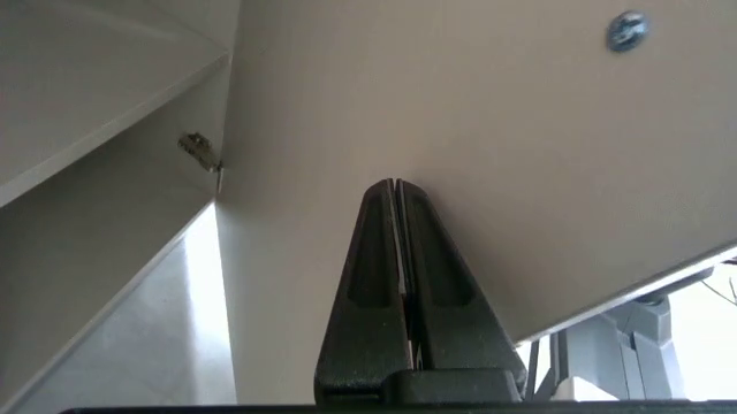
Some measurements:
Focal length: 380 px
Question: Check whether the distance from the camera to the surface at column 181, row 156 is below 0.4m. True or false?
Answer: false

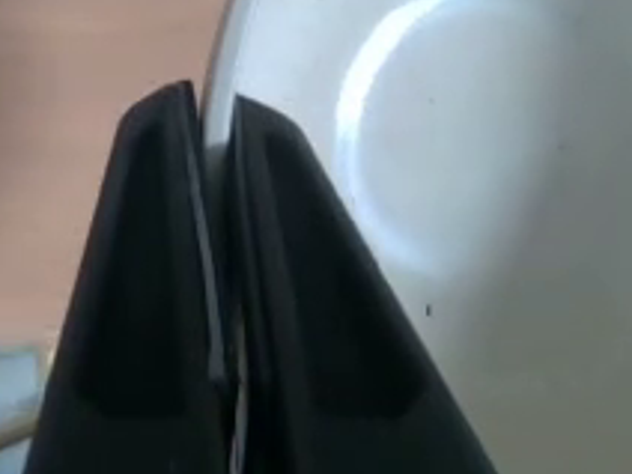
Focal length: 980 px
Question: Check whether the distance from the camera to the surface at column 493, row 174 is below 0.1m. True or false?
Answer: false

